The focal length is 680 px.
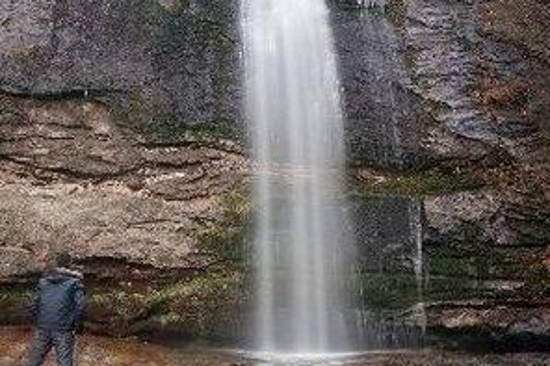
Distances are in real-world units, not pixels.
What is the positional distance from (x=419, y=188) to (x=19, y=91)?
351 inches

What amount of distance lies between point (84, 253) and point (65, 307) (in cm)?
584

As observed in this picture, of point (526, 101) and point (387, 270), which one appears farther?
point (526, 101)

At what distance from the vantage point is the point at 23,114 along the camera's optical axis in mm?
14519

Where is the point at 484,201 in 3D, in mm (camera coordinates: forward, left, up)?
(14488, -4127, -417)

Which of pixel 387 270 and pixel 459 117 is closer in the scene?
pixel 387 270

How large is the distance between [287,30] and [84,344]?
30.5 ft

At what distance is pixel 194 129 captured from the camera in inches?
596

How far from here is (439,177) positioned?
50.0 feet

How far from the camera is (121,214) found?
13.6m

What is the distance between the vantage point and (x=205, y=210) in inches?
553

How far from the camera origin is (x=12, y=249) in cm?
1277

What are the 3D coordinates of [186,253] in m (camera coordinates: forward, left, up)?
(13.45, 1.77, -1.41)

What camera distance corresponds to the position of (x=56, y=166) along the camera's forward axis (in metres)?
14.0

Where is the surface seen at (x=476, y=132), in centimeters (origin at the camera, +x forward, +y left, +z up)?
(1580, -430, 104)

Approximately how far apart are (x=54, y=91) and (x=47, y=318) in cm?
870

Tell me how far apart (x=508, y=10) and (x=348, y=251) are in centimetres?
808

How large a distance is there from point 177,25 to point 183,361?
8.73m

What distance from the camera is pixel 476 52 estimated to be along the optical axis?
56.6ft

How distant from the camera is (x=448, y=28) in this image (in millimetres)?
17783
